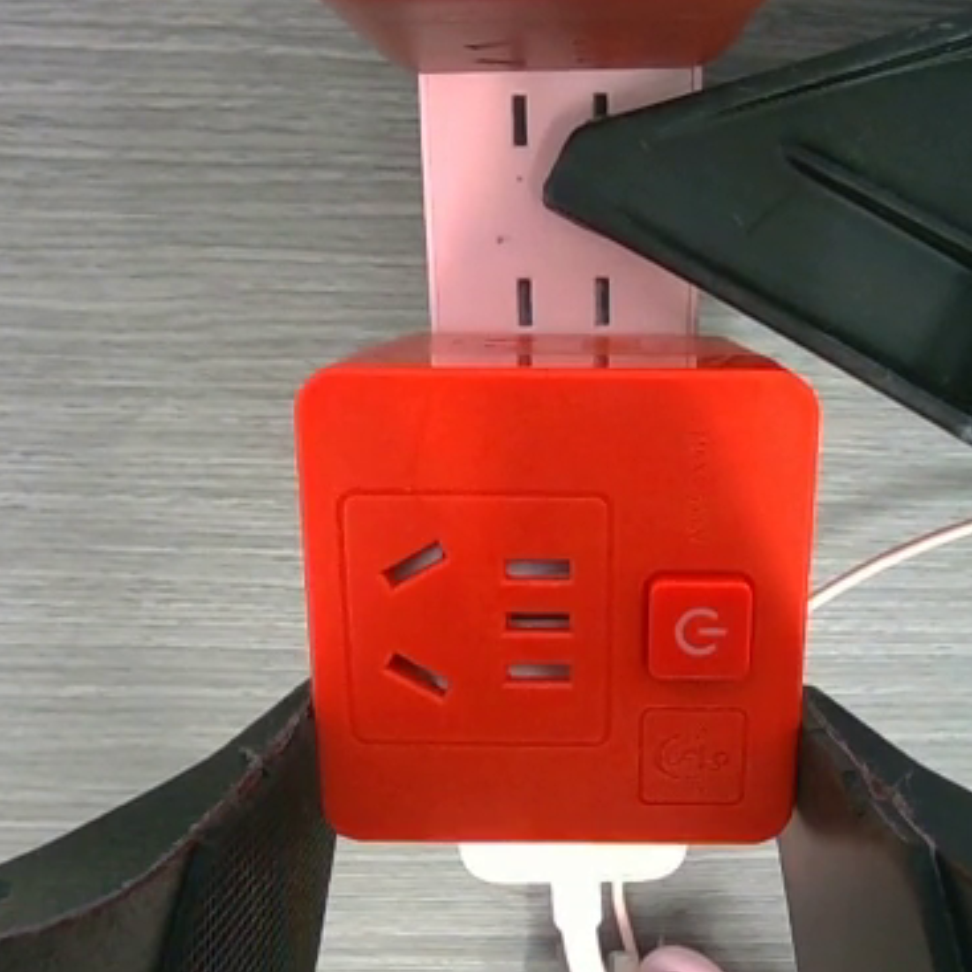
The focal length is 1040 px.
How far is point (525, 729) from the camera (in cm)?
12.4
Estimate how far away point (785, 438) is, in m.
0.115
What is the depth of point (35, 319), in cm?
21.0
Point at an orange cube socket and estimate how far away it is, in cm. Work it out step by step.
Pixel: (557, 531)
Edges: (308, 589), (806, 589)
Size in the image = 806 − 308 = 498 px
True size ≈ 5.7 cm
Depth = focal length × true size ÷ size in the image = 1040 × 5.7 ÷ 498 = 11.9 cm
